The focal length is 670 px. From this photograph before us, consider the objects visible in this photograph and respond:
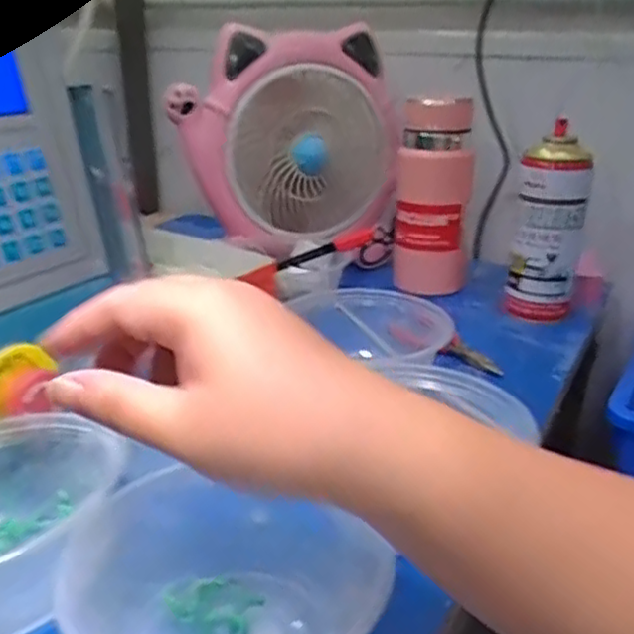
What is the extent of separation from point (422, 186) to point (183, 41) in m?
0.488

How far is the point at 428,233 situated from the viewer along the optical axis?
2.251ft

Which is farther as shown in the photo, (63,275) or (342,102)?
(342,102)

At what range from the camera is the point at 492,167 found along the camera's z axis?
789 mm

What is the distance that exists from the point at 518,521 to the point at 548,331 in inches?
17.02

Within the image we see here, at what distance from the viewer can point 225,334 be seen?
214 millimetres

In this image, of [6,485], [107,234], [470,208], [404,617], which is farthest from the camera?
[470,208]

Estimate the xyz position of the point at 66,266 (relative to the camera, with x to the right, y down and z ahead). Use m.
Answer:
(-0.158, -0.032, 0.423)

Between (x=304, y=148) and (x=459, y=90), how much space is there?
8.07 inches

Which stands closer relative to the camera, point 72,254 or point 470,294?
point 72,254

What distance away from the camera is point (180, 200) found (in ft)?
3.410

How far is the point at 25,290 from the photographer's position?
1.330ft

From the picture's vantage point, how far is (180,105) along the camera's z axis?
67.7cm

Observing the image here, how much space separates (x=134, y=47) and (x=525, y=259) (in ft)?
2.147

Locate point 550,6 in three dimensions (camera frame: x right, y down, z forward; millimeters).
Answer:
(273, -363, 784)

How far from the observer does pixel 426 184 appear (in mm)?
650

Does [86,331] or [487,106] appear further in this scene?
[487,106]

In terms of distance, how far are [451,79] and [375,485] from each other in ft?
2.230

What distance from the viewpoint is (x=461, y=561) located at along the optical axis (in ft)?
0.764

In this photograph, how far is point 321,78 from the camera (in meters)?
0.733

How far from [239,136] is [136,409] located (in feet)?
1.700

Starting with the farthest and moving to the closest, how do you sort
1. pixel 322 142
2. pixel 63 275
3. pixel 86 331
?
pixel 322 142 > pixel 63 275 > pixel 86 331

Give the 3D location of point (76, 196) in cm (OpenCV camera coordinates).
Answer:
(-15.3, -7.7, 42.6)
